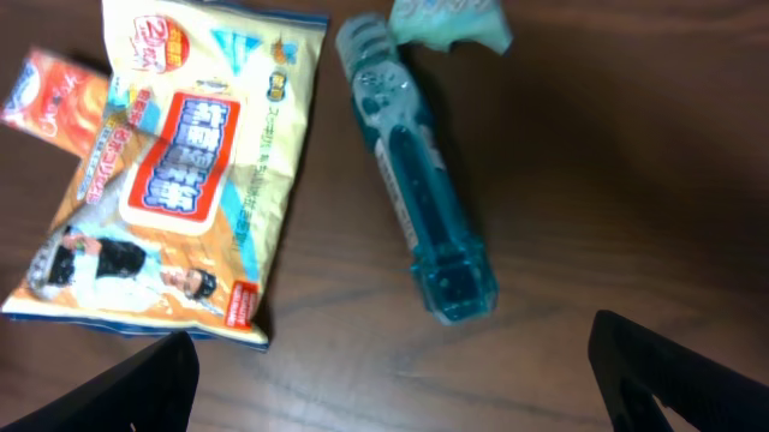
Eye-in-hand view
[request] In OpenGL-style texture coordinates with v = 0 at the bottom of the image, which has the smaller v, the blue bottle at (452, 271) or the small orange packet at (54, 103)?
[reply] the blue bottle
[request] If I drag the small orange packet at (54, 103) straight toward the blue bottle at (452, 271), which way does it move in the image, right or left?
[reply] right
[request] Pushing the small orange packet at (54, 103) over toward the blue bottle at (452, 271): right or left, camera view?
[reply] right
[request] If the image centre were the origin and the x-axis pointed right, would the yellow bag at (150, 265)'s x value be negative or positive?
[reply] negative
